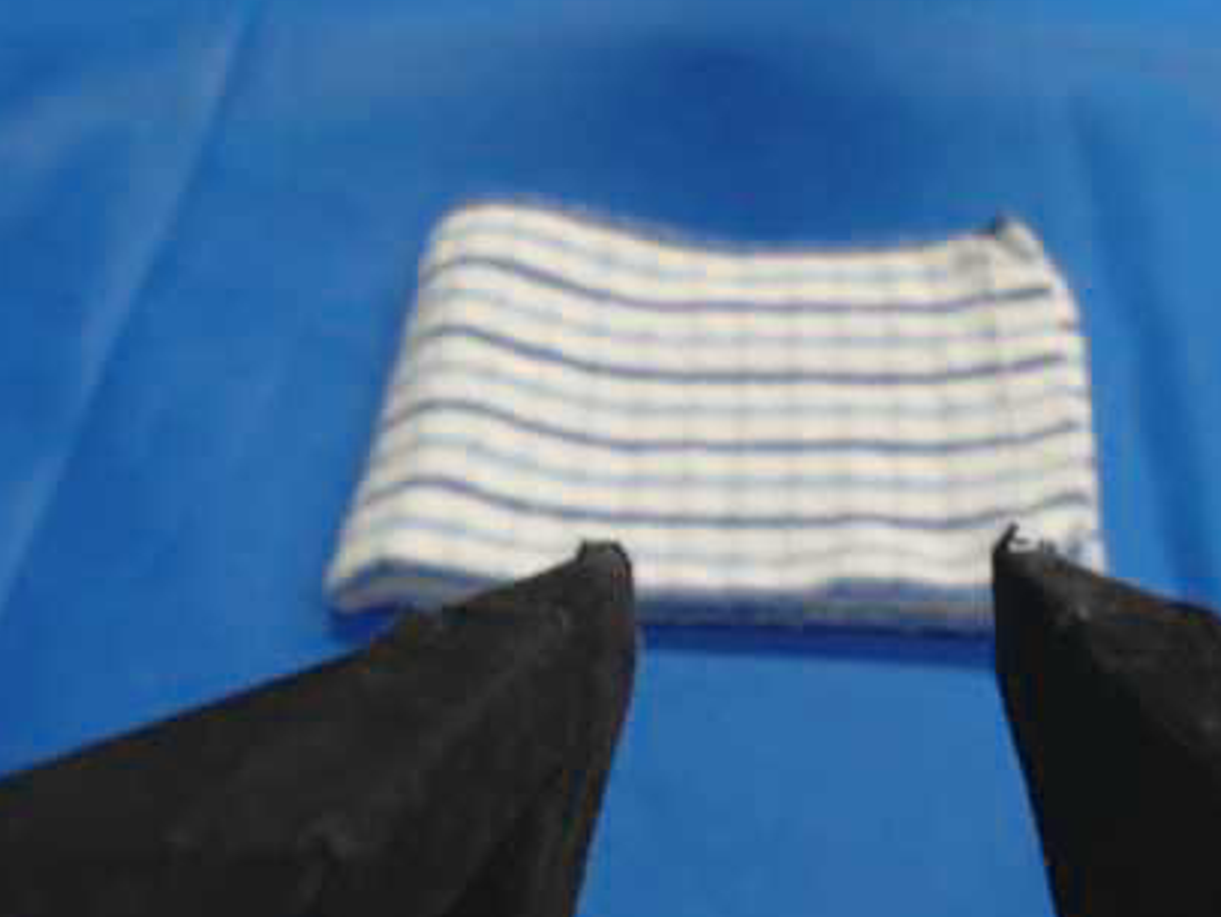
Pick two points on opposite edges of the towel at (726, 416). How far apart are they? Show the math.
True size ≈ 17.7 cm
Opposite edges: (382, 406), (1089, 428)
Size in the image = sqrt((1089 - 382)^2 + (428 - 406)^2) = 707 px
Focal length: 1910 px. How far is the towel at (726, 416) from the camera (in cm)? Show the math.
Depth = focal length * true size / size in the image = 1910 * 17.7 / 707 = 47.8 cm
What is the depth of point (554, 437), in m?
0.482
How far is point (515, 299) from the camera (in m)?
0.505
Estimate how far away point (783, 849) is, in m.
0.403
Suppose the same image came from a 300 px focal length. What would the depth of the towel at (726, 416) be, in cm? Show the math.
Depth = focal length * true size / size in the image = 300 * 17.7 / 707 = 7.5 cm
